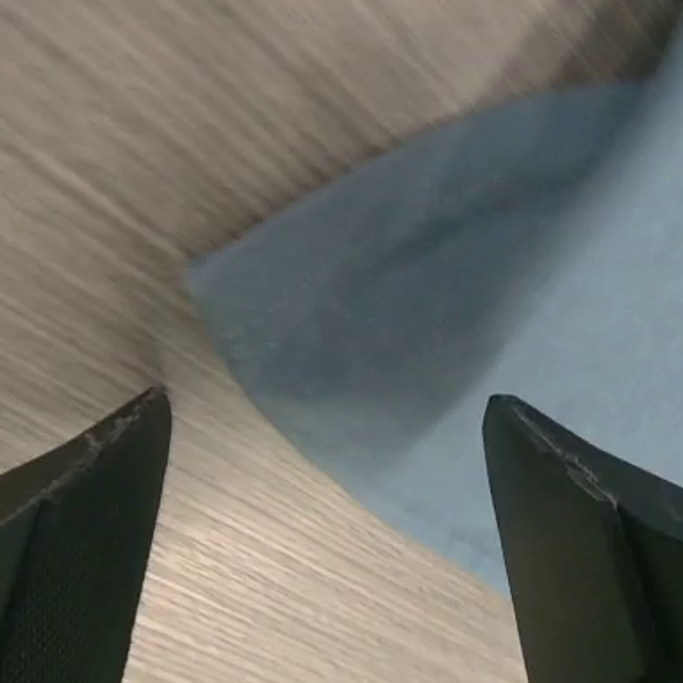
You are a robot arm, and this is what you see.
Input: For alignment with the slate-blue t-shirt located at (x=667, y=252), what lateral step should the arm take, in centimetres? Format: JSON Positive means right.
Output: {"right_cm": 8.0}
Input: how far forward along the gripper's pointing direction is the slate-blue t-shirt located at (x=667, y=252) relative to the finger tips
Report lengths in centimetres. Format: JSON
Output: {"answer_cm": 3.7}
